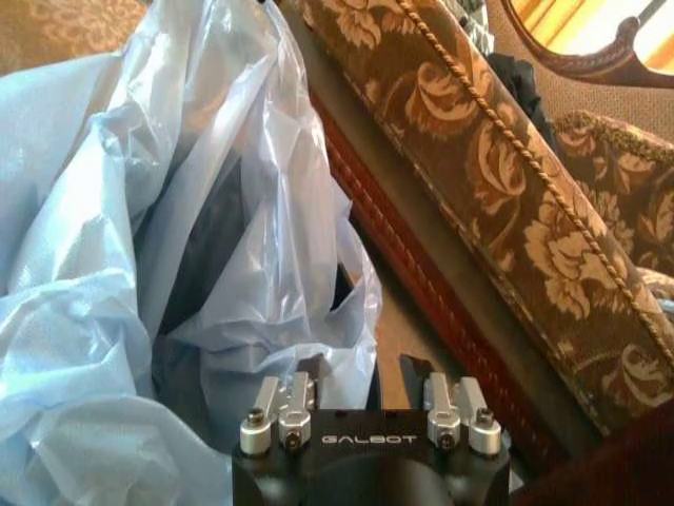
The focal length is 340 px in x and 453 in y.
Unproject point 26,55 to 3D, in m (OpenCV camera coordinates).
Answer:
(-0.471, -0.231, 0.513)

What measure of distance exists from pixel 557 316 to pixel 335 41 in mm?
644

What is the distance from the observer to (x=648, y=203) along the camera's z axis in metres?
1.20

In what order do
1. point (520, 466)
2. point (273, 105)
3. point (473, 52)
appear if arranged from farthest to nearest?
point (520, 466) → point (473, 52) → point (273, 105)

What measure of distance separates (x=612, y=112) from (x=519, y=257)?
1.12 m

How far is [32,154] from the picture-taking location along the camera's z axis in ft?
0.52

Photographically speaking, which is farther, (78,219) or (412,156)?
(412,156)

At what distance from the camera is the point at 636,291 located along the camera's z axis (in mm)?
704

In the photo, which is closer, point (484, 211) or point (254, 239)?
point (254, 239)

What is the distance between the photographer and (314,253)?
27.0cm

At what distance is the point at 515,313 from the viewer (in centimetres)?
75.7

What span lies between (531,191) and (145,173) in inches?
27.98

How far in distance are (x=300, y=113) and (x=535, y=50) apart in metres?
1.62

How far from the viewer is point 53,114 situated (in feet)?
0.54

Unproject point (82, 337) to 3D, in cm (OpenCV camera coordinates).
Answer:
(-9.8, 2.2, 12.9)

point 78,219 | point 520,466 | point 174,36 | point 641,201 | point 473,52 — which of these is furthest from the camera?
point 641,201

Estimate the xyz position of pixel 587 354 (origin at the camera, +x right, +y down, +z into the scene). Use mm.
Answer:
(518, 148, 714)

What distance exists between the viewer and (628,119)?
54.86 inches

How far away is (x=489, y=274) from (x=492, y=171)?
6.74 inches

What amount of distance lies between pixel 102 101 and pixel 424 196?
2.375 ft

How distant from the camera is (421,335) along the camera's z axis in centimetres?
97.6

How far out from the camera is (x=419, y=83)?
713 mm

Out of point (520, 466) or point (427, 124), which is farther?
point (520, 466)
